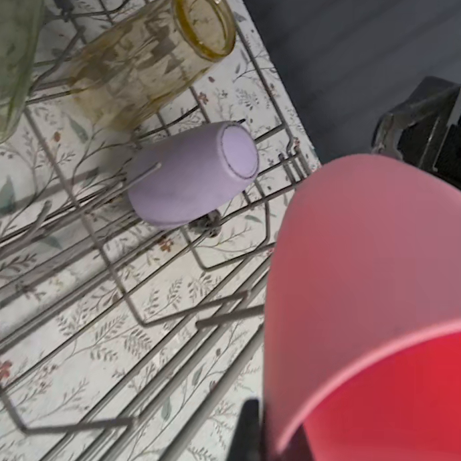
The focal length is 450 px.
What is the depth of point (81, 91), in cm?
38.9
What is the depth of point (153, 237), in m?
0.453
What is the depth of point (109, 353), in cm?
38.2
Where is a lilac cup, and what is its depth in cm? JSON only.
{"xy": [206, 159], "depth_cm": 35.5}
